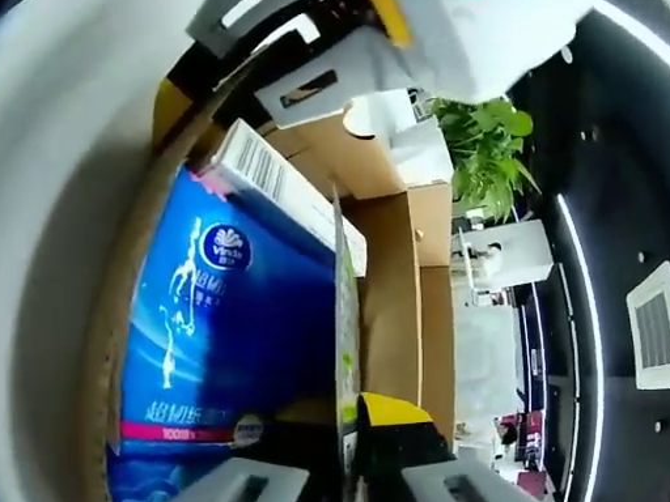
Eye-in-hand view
In terms of depth, which comes first from the camera: pixel column 384, row 252 or pixel column 550, row 188?
Answer:
pixel column 384, row 252
Determine the distance from pixel column 322, row 252 to pixel column 550, row 188.
Answer:
roughly 207.2 in
does the camera sit more than 40 in from pixel column 449, row 114
Reply YES or NO.
Answer:
NO
what's the real distance pixel column 449, row 114 to pixel column 261, row 331
Answer:
roughly 23.9 in
Please estimate how far pixel column 138, row 135 lies from pixel column 176, row 251.
Answer:
roughly 4.0 in
Depth comparison between pixel column 176, row 251 and pixel column 322, row 252: which is farther?
Answer:
pixel column 322, row 252
Estimate the camera's range to pixel column 261, row 331.
Answer:
roughly 4.1 in
How far away does pixel column 138, row 135 sit from the point where this was shot?
Answer:
roughly 4.7 in
